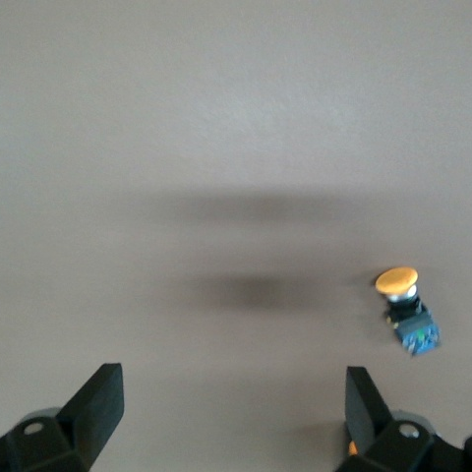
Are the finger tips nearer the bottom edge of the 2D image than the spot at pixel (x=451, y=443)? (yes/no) No.
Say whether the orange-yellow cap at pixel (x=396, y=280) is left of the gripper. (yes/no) No.
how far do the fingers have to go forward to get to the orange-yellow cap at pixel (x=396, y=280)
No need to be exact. 0.19m.
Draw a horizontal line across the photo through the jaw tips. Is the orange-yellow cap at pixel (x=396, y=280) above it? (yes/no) Yes.
